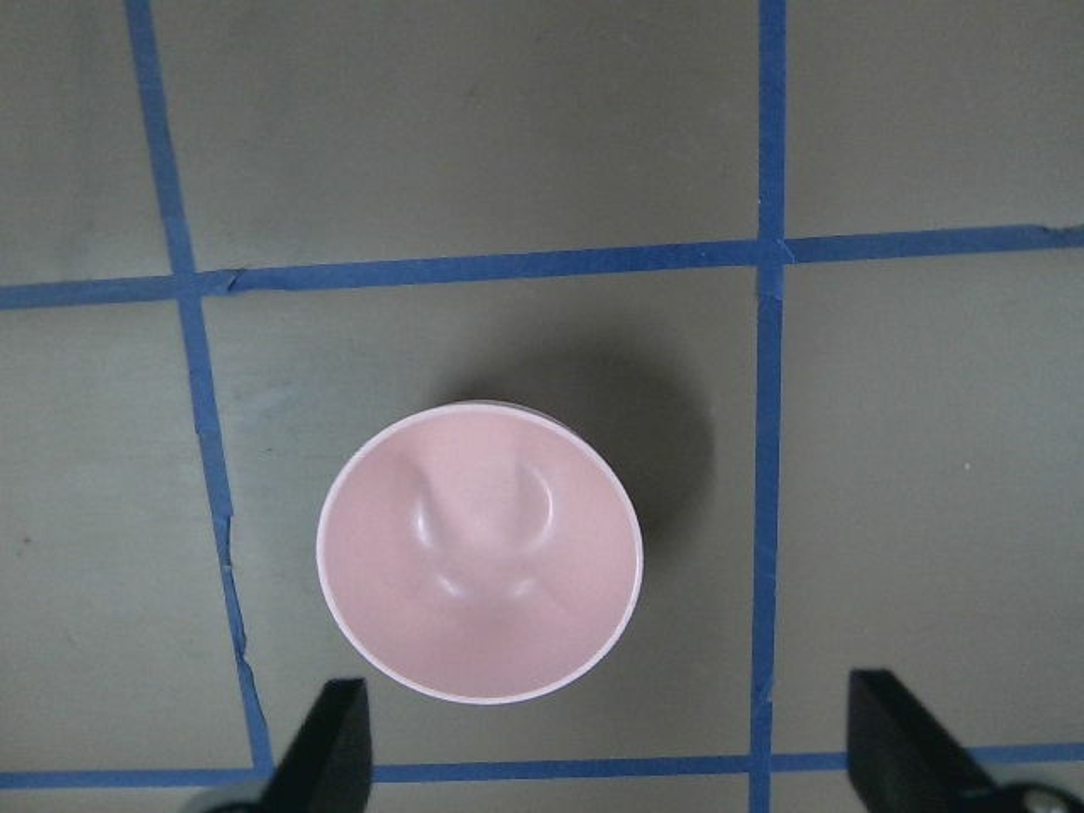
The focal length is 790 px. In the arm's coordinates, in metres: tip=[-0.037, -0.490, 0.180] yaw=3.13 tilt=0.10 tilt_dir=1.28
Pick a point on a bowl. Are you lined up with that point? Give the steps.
Bowl: at (480, 546)
Spot straight below the gripper: (589, 480)
Offset right in the picture ≈ -0.049 m
Offset up in the picture ≈ -0.040 m
Picture right, in the arm's axes = (cos(yaw), sin(yaw)) = (cos(3.13), sin(3.13)) = (-1.000, 0.012)
Picture up, in the arm's axes = (-sin(yaw), cos(yaw)) = (-0.012, -1.000)
Move = offset right × picture right + offset up × picture up = -0.049 × (-1.000, 0.012) + (-0.040) × (-0.012, -1.000) = (0.049, 0.039) m
Goal = tip + move = (-0.037, -0.490) + (0.049, 0.039) = (0.012, -0.451) m
Distance to move = √(0.049² + 0.039²) = 0.063 m
Lined up (within 0.02 m)? 0.063 ≥ 0.02, so no
